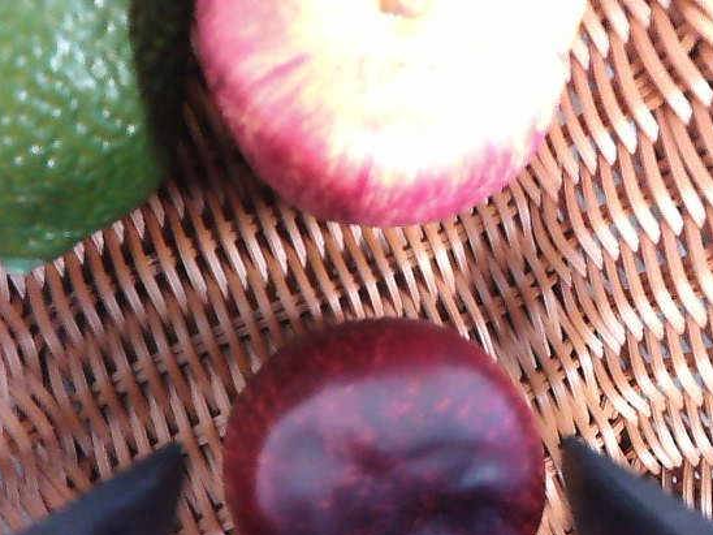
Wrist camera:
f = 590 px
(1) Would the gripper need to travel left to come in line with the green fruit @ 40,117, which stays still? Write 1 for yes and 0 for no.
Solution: 1
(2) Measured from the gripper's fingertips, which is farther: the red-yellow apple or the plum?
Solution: red-yellow apple
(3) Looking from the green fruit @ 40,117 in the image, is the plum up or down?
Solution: down
